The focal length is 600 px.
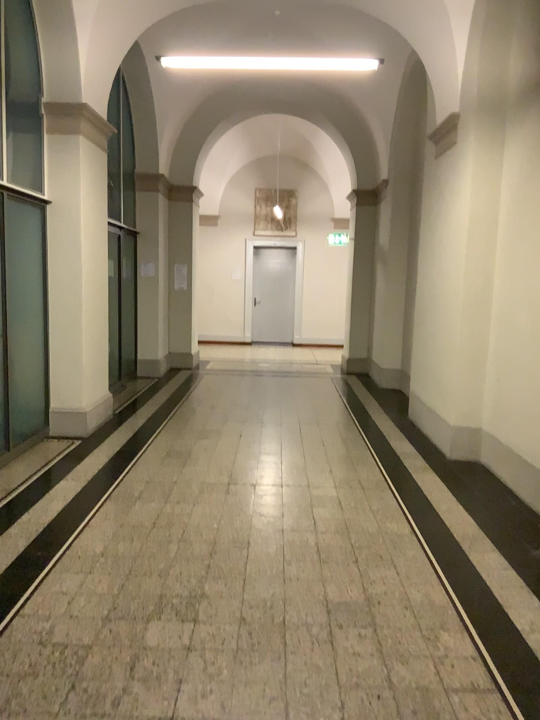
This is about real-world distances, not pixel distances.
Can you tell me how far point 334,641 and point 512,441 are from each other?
8.73 ft

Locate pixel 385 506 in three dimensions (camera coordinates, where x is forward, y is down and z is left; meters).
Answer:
(4.07, 1.04, -0.79)

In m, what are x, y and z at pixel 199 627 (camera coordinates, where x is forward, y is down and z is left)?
(2.63, 1.20, 0.30)

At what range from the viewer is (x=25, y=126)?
16.0 feet

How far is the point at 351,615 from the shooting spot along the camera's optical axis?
2.75m

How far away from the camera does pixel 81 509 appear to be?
153 inches

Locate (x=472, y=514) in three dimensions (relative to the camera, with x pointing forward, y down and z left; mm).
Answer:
(3982, 1076, -1347)

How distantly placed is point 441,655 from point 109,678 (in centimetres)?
133

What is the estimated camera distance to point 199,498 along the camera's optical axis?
4.12 m

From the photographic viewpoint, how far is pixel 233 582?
302 cm

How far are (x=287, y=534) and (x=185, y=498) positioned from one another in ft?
2.84

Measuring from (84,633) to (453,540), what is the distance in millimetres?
2139

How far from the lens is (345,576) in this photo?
311 centimetres

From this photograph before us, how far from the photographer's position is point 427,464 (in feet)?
16.2

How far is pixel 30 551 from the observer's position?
331 cm

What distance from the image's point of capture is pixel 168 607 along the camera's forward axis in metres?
2.78

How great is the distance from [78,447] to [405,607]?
3094mm
